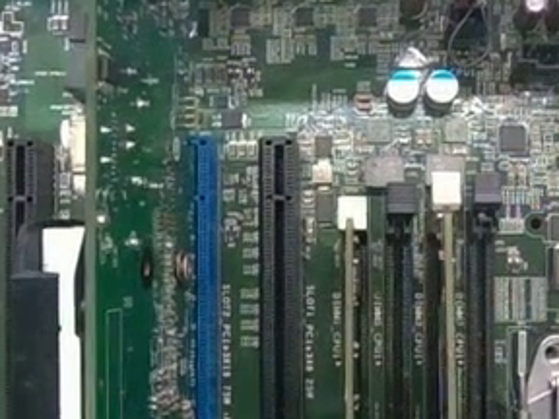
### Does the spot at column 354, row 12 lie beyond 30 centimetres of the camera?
No.

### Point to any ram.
column 449, row 400

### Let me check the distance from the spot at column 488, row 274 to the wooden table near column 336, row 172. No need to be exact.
Can't see any wooden table.

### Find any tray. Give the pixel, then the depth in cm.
Not visible.

